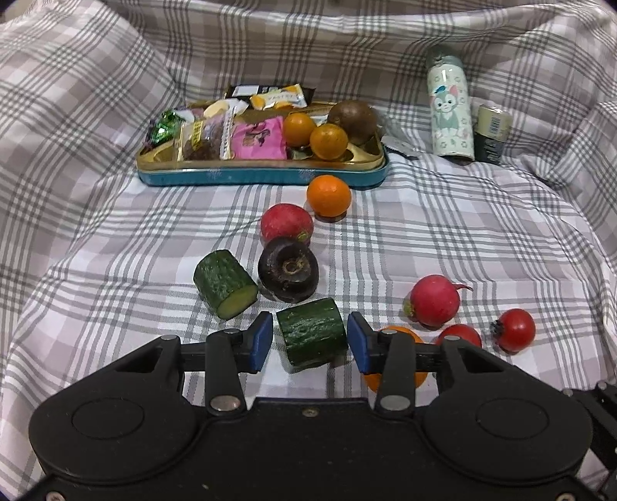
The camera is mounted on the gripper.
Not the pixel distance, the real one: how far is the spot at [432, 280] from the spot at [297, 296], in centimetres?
Approx. 9.4 centimetres.

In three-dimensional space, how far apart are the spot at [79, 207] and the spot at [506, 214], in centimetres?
Approx. 50.9 centimetres.

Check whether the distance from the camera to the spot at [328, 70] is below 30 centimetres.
Nope.

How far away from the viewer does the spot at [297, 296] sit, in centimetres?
Approx. 19.7 centimetres.

